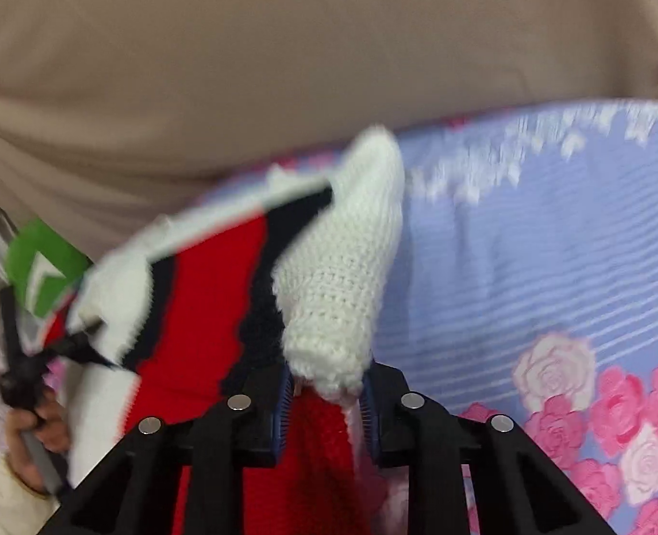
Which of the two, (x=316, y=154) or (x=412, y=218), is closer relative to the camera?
(x=412, y=218)

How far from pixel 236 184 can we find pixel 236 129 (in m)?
0.086

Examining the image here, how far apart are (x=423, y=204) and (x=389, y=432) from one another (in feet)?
0.559

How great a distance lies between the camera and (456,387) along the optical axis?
131mm

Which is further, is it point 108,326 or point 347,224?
point 108,326

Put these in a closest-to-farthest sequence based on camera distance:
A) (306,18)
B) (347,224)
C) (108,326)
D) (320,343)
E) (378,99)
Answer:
(320,343)
(347,224)
(306,18)
(378,99)
(108,326)

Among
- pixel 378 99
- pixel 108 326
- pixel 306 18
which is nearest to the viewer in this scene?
pixel 306 18

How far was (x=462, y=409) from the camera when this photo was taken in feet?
0.401

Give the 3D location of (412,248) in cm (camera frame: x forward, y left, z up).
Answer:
(19.1, -5.6, 1.3)

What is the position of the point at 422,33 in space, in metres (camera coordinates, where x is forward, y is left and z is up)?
(0.182, -0.080, 0.196)

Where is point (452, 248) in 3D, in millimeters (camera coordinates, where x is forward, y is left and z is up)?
(174, -78, 12)

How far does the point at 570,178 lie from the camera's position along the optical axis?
14.6 centimetres

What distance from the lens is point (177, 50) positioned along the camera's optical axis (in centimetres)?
20.0

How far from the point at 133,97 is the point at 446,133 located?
33.5 cm

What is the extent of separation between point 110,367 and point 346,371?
1.007 feet

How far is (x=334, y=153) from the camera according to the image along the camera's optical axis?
1.035 feet

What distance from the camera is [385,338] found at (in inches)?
6.57

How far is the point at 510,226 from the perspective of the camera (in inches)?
6.31

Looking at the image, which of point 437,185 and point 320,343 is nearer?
point 320,343

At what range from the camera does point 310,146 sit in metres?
0.311

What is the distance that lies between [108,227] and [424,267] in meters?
0.584

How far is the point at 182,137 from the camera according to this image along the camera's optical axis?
29.4 cm

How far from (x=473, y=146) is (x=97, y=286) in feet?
1.743
